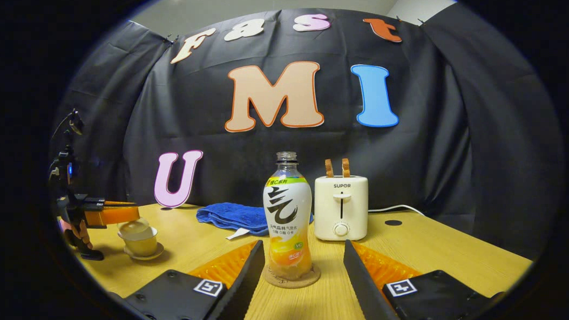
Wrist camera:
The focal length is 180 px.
**Question:** distance camera the surface at (235, 202)
Roughly is fine.
**Answer:** 71 centimetres

**Question:** The surface at (235, 202) to the surface at (274, 288), how far? Roughly is fine.
**Answer:** 56 centimetres

**Question:** How far back from the lens is the surface at (309, 83)? Roughly is fine.
**Answer:** 60 centimetres

**Question:** Compared with the surface at (326, 233), is the surface at (318, 256) farther from the camera? (Y/N)
**Answer:** N

**Question:** i need the depth for the surface at (366, 158)
Roughly is fine.
**Answer:** 58 centimetres

**Question:** Check whether the distance from the camera to the surface at (251, 198) is below 40 centimetres. (Y/N)
**Answer:** N

**Question:** Find the depth of the surface at (274, 288). Roughly is fine.
**Answer:** 19 centimetres

